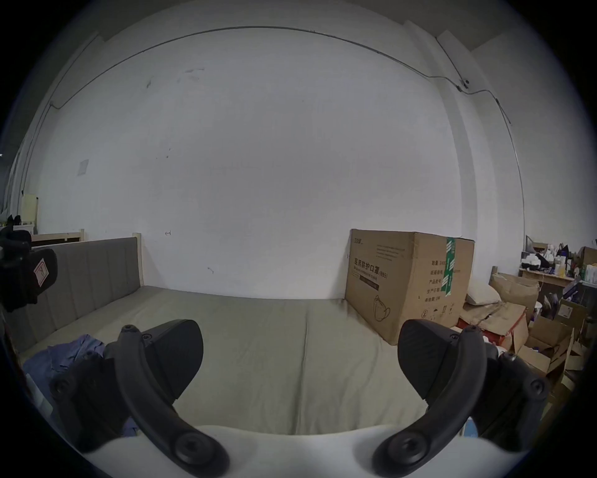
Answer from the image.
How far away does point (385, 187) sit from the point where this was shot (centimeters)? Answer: approximately 120.3 centimeters
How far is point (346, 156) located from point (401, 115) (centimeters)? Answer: approximately 81.5 centimeters
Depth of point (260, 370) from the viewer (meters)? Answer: approximately 0.466 meters
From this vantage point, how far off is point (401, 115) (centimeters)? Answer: approximately 117.8 centimeters
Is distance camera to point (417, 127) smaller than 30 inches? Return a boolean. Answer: false
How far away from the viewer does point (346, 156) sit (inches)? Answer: approximately 45.3 inches
